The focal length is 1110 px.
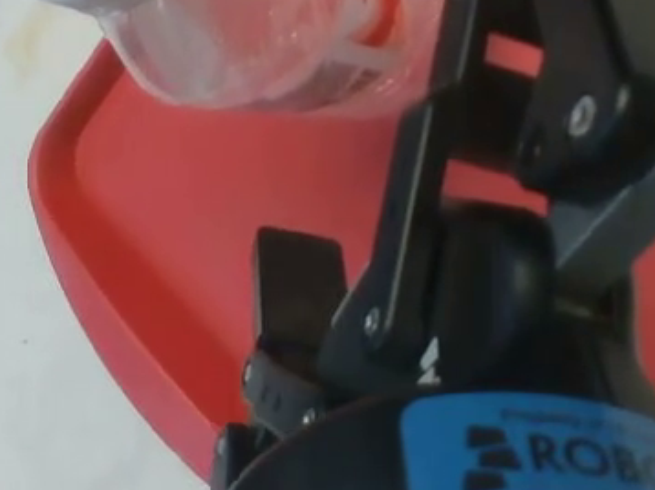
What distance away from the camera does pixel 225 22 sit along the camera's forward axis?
25.1cm

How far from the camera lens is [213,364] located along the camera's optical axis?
0.462 metres

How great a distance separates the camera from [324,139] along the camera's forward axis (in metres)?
0.447

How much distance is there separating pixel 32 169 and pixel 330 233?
139mm

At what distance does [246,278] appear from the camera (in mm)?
466

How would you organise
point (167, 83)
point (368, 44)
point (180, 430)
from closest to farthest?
point (167, 83) → point (368, 44) → point (180, 430)

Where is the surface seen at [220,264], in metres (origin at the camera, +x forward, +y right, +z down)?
(0.470, -0.045, 0.008)

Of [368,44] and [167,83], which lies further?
[368,44]

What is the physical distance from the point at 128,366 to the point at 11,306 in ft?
0.299

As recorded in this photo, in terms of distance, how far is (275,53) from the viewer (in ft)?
0.872

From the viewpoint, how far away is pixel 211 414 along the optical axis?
0.449 meters

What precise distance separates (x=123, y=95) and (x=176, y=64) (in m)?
0.232

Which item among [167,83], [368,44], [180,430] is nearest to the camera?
[167,83]

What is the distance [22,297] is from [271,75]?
0.284 meters

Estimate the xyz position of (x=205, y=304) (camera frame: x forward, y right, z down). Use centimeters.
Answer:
(47.3, -5.2, 2.6)

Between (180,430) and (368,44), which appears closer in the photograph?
(368,44)

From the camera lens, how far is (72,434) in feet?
1.671

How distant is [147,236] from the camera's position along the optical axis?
48.3 centimetres

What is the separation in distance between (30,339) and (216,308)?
0.104 m

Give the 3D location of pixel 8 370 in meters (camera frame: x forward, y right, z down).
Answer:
(0.522, -0.152, 0.060)

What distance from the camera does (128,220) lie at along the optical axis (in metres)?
0.486

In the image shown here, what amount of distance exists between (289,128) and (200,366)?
0.105 metres

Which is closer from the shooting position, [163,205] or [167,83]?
[167,83]
